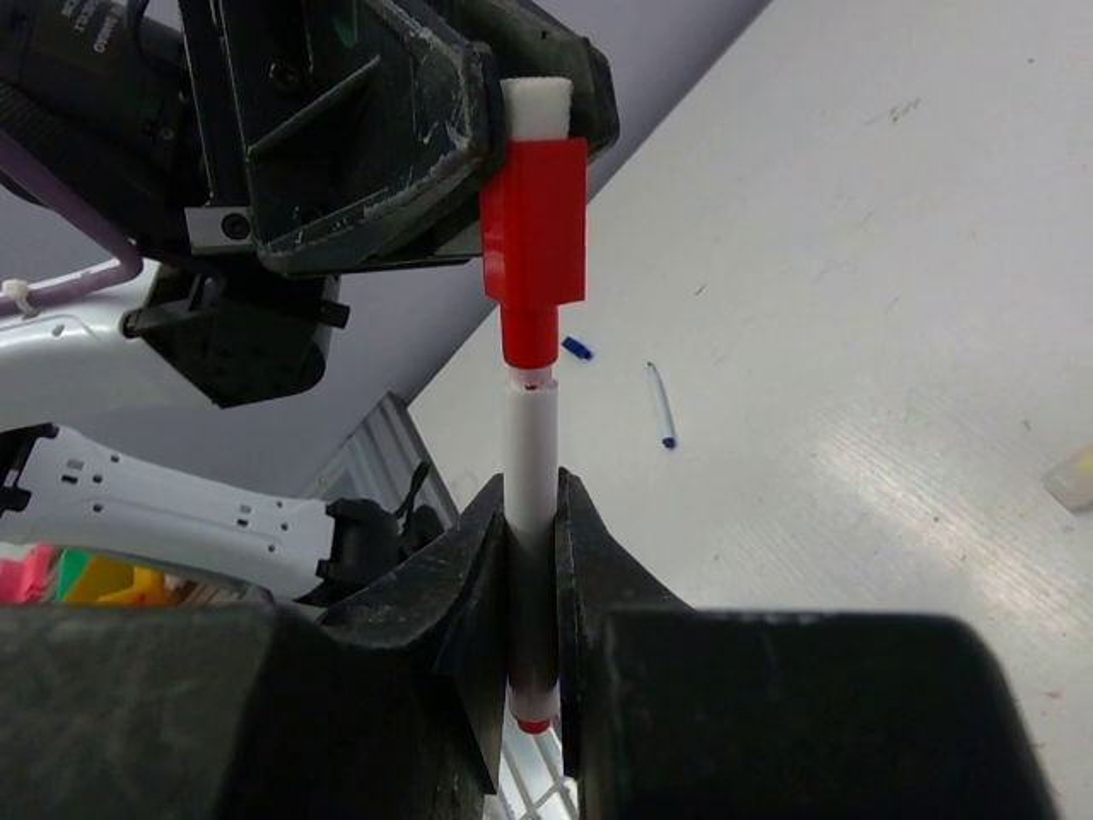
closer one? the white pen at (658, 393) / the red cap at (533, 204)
The red cap

